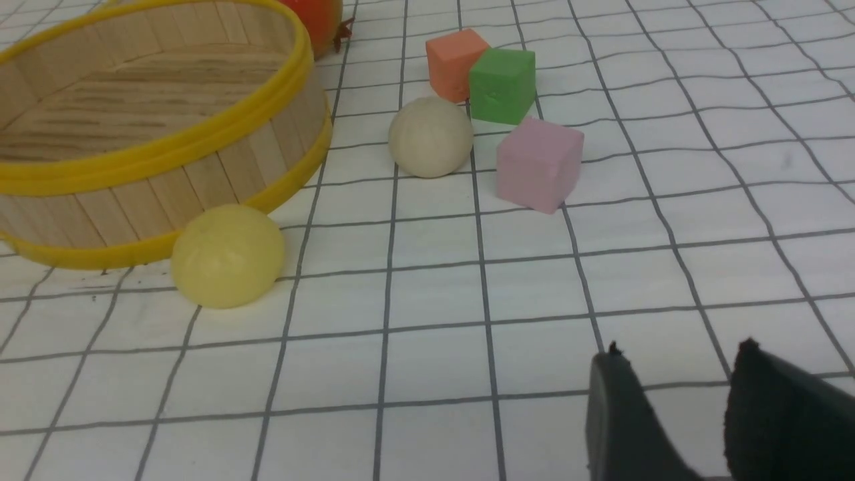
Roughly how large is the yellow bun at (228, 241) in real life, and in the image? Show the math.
Real size ≈ 5.2 cm
Opposite edges: (228, 204), (228, 308)
Size in pixels = 308 - 204 = 104 px
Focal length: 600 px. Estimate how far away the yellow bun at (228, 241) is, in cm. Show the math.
Distance from the camera = focal length × real size / size in pixels = 600 × 5.2 / 104 = 30.0 cm
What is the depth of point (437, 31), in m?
0.520
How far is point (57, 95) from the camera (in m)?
0.432
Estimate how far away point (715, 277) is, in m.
0.287
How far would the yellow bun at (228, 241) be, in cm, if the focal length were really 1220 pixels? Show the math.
Distance from the camera = focal length × real size / size in pixels = 1220 × 5.2 / 104 = 61.0 cm
